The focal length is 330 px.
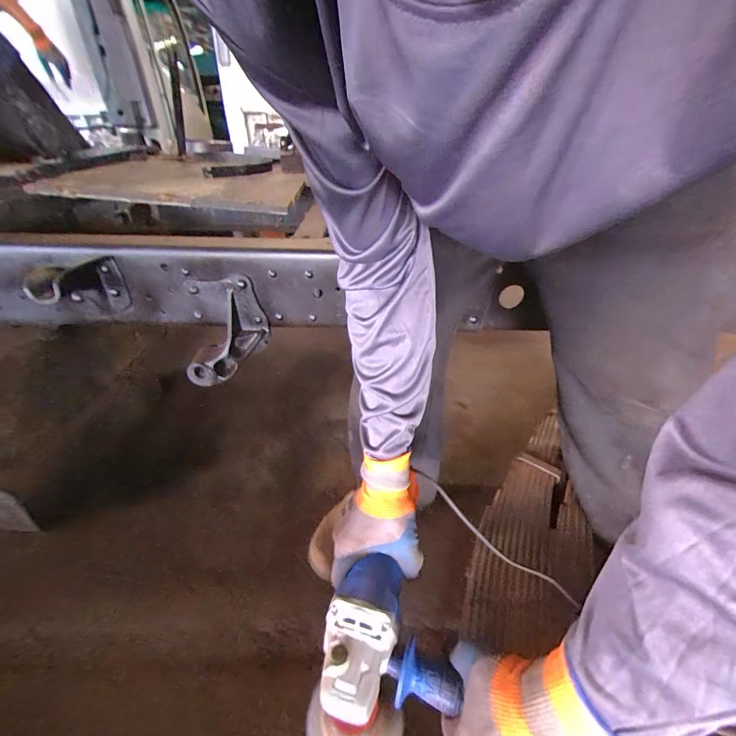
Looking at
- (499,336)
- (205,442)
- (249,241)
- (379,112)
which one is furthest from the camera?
(249,241)

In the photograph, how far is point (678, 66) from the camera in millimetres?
126

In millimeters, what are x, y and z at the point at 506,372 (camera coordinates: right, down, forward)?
(460, 16, 1107)

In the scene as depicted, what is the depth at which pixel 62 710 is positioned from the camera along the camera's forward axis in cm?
47.9

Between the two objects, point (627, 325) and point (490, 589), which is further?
point (490, 589)

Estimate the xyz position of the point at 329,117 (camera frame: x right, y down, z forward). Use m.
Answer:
(-0.026, -0.168, 0.225)

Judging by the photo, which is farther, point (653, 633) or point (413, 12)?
point (653, 633)

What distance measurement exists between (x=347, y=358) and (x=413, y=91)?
119.8cm

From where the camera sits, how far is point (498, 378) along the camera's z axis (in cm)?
110.3

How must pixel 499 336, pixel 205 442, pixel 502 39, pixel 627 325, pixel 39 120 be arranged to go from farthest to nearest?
pixel 39 120 > pixel 499 336 > pixel 205 442 > pixel 627 325 > pixel 502 39

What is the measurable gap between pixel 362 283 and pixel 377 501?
0.23 meters

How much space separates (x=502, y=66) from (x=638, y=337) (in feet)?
1.41

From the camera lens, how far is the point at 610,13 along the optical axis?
118 mm

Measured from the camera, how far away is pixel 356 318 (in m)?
0.35

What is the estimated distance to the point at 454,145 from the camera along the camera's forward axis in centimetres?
15.6

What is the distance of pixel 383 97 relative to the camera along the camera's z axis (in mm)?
156

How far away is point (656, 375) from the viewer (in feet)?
1.40

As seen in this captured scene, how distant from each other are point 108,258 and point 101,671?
0.73 meters

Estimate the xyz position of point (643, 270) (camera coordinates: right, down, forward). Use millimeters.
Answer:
(342, -121, 416)

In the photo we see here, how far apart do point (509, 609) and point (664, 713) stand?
16.93 inches

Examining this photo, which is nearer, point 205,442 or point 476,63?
point 476,63

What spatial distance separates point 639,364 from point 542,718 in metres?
0.40

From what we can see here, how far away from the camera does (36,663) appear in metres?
0.49
